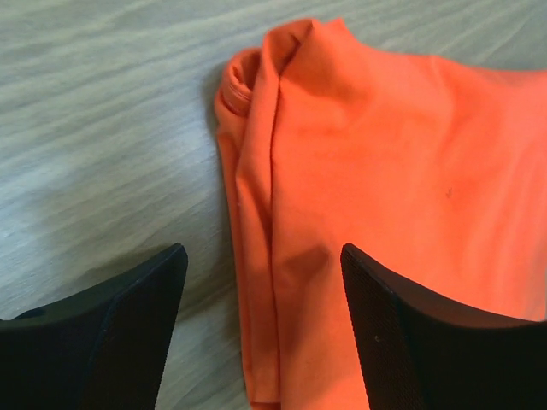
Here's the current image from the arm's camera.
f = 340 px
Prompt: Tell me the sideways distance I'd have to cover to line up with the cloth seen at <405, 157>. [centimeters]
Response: Maybe 7.7 centimeters right.

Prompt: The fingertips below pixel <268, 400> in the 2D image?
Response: No.

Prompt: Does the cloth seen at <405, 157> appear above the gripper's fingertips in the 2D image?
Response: Yes.

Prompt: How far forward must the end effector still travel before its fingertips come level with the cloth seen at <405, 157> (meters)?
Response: Around 0.055 meters forward.

